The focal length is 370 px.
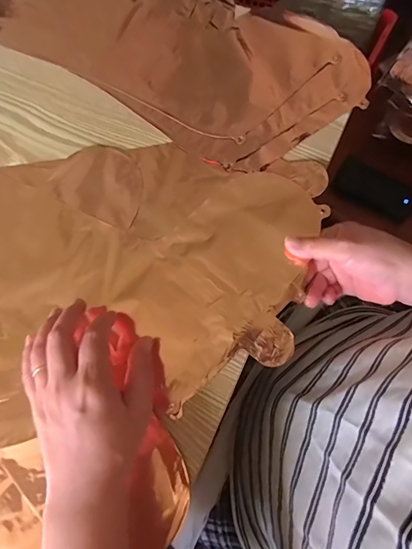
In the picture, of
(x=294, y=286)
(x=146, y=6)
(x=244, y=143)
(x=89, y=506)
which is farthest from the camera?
(x=146, y=6)

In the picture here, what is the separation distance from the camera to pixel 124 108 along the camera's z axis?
41.7 cm

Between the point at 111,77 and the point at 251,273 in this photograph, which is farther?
the point at 111,77

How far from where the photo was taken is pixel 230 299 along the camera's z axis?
0.357 metres

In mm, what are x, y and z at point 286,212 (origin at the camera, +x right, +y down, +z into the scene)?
(82, -64, 371)

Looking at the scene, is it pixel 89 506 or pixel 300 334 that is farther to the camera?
pixel 300 334

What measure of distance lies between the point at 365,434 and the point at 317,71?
0.380 metres

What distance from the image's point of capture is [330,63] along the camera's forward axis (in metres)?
0.417

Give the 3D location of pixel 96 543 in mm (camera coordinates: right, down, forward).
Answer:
(-70, 175, 257)

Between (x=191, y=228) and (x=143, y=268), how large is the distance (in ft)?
0.200

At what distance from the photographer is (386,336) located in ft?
1.159

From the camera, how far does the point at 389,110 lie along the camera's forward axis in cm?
69.3

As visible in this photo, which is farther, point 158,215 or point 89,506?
point 158,215

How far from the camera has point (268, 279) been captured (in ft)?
1.179

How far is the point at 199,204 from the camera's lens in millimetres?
381

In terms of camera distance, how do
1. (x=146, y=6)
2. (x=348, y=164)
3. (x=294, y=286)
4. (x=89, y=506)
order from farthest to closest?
1. (x=348, y=164)
2. (x=146, y=6)
3. (x=294, y=286)
4. (x=89, y=506)

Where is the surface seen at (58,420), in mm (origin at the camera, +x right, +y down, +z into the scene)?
(-103, 102, 276)

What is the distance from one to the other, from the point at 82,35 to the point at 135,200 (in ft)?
0.747

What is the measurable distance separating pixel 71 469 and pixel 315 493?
0.588 ft

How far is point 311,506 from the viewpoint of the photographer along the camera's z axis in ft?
0.942

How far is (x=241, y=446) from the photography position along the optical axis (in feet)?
1.566

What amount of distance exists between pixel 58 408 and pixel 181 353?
112mm

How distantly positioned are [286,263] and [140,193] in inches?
6.53
